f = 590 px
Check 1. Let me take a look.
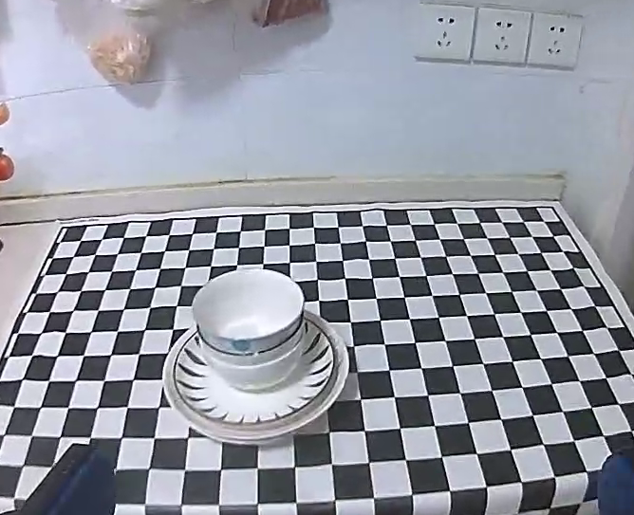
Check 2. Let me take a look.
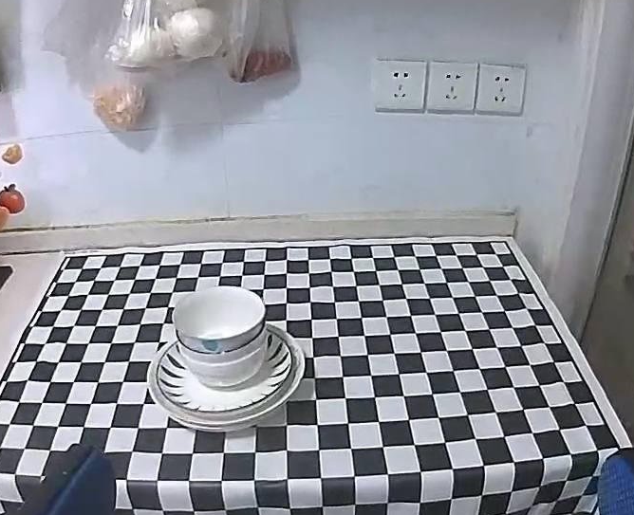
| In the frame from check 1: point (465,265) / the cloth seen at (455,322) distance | 130 mm |
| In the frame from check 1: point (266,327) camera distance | 564 mm |
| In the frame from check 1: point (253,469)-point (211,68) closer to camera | point (253,469) |
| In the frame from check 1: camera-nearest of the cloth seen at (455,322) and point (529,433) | point (529,433) |
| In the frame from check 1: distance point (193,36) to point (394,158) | 375 mm |
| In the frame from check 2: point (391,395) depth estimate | 747 mm |
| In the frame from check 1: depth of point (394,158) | 940 mm |
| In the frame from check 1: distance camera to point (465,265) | 836 mm |
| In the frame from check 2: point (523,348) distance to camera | 815 mm |
